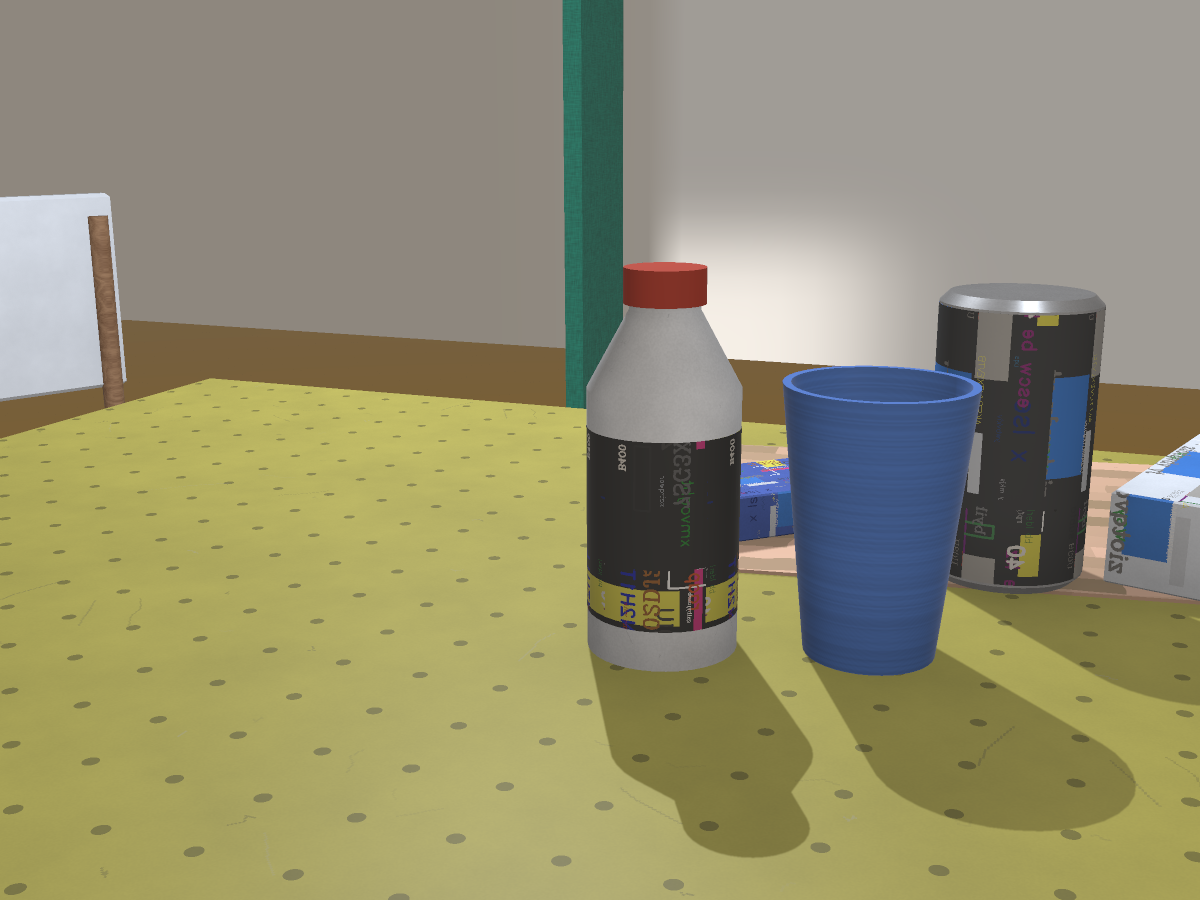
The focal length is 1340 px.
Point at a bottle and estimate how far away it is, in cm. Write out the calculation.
Location: (663, 480)
Edges: (664, 262), (664, 671)
Span in pixels = 671 - 262 = 409 px
Actual span ≈ 14.6 cm
Depth = focal length * actual span / span in pixels = 1340 * 14.6 / 409 = 47.8 cm
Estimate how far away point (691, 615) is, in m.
0.481
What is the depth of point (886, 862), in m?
0.362
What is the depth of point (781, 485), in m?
0.640
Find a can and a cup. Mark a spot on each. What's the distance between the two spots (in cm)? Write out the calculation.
Can: pixel (1024, 429), depth ≈ 53.7 cm
Cup: pixel (876, 508), depth ≈ 46.0 cm
Difference across the image ≈ 8.0 cm
Depth difference = 53.7 - 46.0 = 7.7 cm
Distance = sqrt(difference across the image^2 + depth difference^2) = sqrt(8.0^2 + 7.7^2) = 11.1 cm
